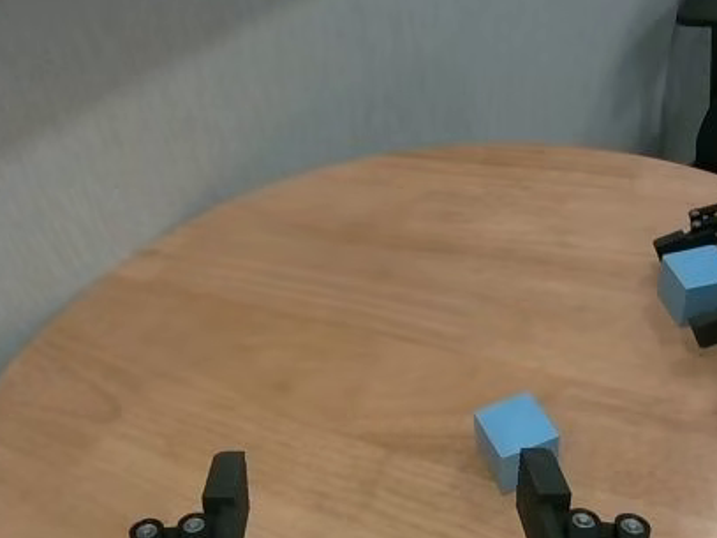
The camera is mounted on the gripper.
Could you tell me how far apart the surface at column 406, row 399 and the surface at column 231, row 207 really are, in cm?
About 25.6 cm
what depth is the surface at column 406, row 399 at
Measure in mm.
About 387 mm
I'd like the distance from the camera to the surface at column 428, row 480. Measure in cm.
About 34.5 cm
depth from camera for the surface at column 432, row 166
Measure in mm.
About 564 mm
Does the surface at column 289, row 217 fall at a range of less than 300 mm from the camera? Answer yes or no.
No
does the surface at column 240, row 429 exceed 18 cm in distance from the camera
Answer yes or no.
Yes
